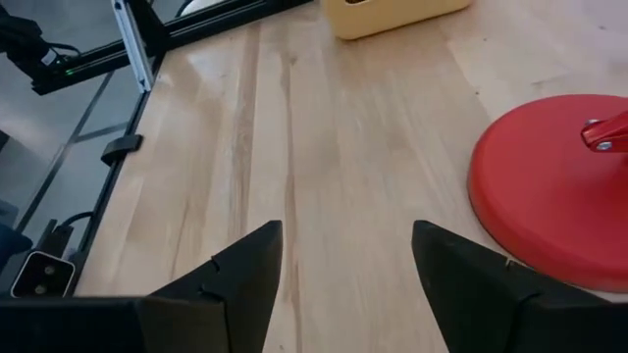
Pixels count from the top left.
Which has the larger distance to the camera, point (105, 64) or point (463, 75)?
1) point (463, 75)
2) point (105, 64)
2
Which has the larger distance to the camera, point (215, 123) or point (44, 46)?
1) point (44, 46)
2) point (215, 123)
1
Which has the larger distance to the camera, point (582, 81) or point (508, 267)?
1) point (508, 267)
2) point (582, 81)
2
Depth of point (518, 85) from the viewer?
1) 11.6 inches
2) 20.7 inches
3) 65.7 inches
4) 36.8 inches
1
Taking depth into account, what's the distance between point (105, 64) and point (508, 267)?
1) 95.0 inches
2) 51.0 inches
3) 27.4 inches
3
Based on this photo, what's the distance between point (518, 85) and point (215, 123)?
1) 13.0 inches
2) 20.8 inches
3) 33.5 inches
1
